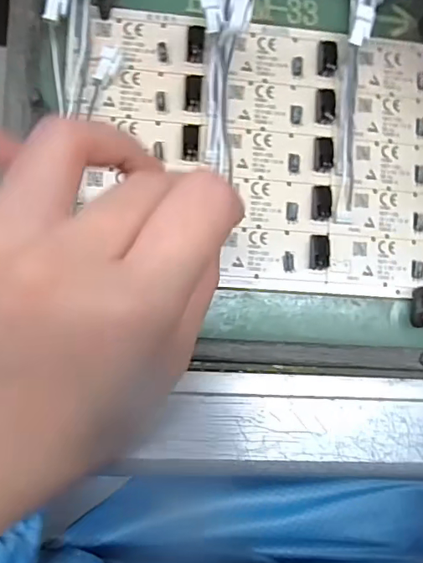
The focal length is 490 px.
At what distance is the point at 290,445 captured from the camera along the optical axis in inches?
8.66

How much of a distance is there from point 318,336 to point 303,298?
0.067 ft

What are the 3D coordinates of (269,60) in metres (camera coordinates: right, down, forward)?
(0.029, -0.108, 0.254)

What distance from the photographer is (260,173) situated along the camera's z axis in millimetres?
246

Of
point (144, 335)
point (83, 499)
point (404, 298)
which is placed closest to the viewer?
point (144, 335)

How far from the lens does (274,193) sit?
0.806ft

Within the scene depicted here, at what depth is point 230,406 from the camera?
0.220m

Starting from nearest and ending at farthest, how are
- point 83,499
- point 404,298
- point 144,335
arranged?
point 144,335
point 404,298
point 83,499

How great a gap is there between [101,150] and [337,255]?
133 millimetres

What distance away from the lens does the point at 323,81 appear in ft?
0.830

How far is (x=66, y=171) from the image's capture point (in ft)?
0.464

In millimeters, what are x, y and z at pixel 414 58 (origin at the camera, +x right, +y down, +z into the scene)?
(103, -113, 262)

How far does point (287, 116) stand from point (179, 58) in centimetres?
5.9

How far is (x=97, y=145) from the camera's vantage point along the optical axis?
156 mm

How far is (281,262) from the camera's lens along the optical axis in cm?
24.1

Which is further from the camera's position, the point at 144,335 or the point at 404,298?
the point at 404,298

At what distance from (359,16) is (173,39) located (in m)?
0.087

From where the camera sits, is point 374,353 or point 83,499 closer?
point 374,353

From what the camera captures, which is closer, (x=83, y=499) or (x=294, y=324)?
(x=294, y=324)

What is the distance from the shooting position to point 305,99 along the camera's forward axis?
0.252 meters

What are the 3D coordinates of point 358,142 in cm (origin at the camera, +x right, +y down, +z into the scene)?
(7.4, -6.9, 25.3)

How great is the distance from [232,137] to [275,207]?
40 millimetres

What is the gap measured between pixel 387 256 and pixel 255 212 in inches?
2.77
